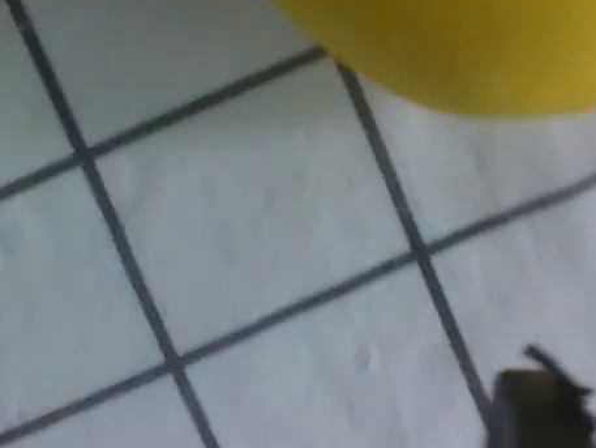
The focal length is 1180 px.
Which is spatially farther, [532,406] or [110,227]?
[110,227]

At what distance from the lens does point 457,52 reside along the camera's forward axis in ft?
0.508

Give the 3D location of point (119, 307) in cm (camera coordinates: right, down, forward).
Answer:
(-3.3, 1.5, 21.8)

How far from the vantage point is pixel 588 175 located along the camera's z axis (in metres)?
0.220

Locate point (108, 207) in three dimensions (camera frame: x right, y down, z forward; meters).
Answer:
(-0.035, -0.003, 0.214)

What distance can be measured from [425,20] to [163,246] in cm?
8.2

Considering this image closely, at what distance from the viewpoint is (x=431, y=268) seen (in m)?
0.221

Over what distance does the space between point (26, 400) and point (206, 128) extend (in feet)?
0.200

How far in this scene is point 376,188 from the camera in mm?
218

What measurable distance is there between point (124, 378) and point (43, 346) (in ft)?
0.053

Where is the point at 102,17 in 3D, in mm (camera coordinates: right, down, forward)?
(-35, -37, 208)

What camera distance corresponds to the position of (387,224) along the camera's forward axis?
0.718 feet

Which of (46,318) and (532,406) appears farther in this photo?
(46,318)

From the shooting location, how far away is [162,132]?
0.698ft

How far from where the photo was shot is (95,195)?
0.214 metres

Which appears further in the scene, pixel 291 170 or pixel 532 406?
pixel 291 170

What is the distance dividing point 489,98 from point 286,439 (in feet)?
0.297

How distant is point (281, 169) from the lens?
0.707 ft

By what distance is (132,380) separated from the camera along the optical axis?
221 millimetres

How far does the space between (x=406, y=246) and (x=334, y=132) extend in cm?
2.5

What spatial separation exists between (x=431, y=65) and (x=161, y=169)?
0.071m
